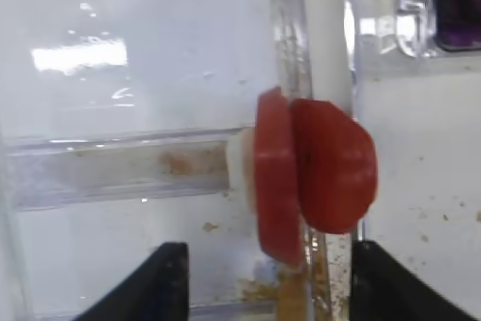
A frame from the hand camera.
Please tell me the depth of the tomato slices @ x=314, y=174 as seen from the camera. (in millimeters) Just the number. 203
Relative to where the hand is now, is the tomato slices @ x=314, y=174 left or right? right
